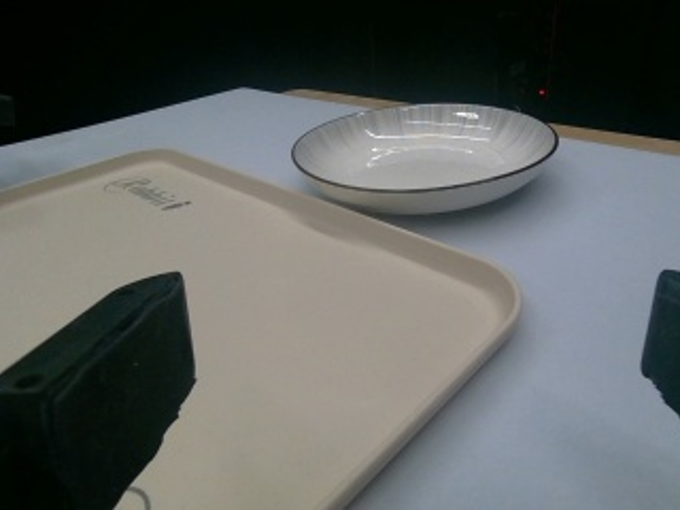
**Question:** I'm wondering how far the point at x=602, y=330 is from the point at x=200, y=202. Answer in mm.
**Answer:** 262

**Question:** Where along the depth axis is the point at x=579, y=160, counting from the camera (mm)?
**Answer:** 336

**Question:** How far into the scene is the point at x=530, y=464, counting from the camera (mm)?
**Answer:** 138

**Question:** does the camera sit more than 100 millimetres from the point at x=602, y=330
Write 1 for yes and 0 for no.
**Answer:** 1

